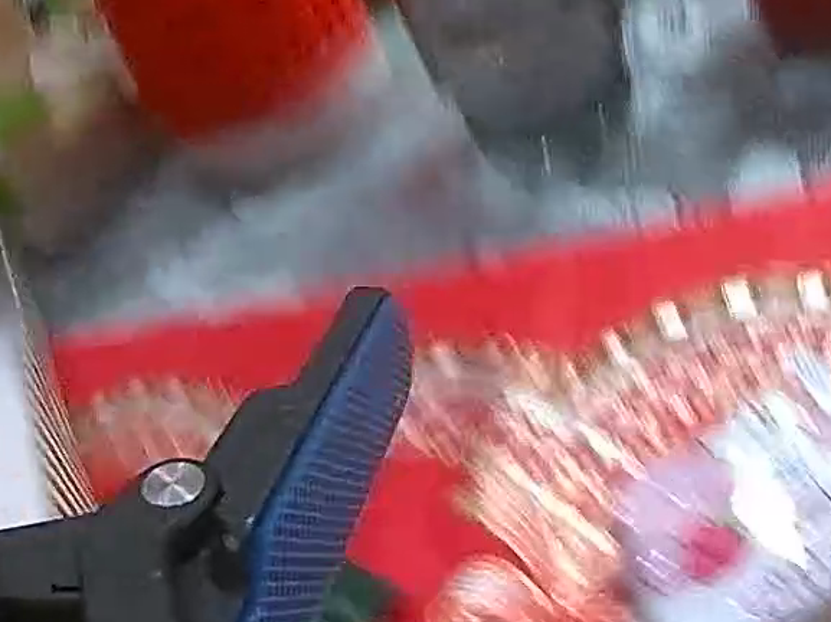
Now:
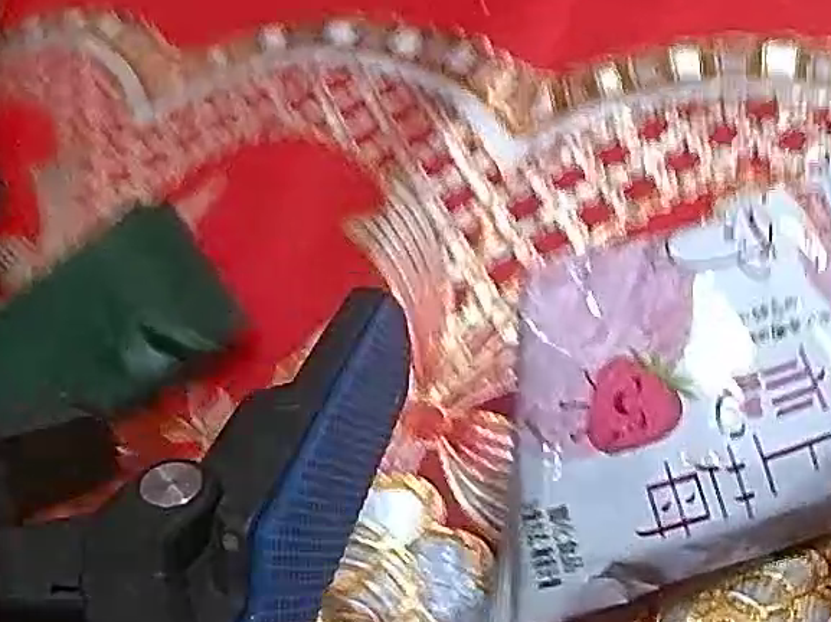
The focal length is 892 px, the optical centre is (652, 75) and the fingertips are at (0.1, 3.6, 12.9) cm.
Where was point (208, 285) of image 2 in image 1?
[358, 577]
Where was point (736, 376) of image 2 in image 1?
[777, 512]
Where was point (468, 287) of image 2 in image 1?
[559, 518]
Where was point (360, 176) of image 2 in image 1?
[444, 462]
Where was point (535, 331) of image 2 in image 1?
[622, 520]
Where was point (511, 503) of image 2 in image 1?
out of view
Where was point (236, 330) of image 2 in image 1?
[390, 600]
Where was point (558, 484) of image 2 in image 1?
[674, 611]
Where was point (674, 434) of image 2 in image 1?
[746, 558]
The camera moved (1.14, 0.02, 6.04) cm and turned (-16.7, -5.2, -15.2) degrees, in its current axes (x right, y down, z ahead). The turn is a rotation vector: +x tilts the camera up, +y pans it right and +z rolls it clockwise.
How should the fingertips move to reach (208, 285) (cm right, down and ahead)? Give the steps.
In image 1: (358, 577)
Lens distortion: too large to triangulate
Depth ≈ 16.3 cm
Right of the camera ≈ -9.1 cm
Down from the camera ≈ 4.3 cm
Offset = (right, down, depth) - fingertips = (-9.1, 4.3, 16.3) - (0.1, 3.6, 12.9) = (-9.2, 0.7, 3.4) cm
Between the fingers? no
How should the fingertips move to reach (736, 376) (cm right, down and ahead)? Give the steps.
In image 1: (777, 512)
Lens distortion: too large to triangulate
Depth ≈ 12.2 cm
Right of the camera ≈ 1.2 cm
Down from the camera ≈ 4.3 cm
Offset = (right, down, depth) - fingertips = (1.2, 4.3, 12.2) - (0.1, 3.6, 12.9) = (1.1, 0.7, -0.7) cm
Between the fingers? yes
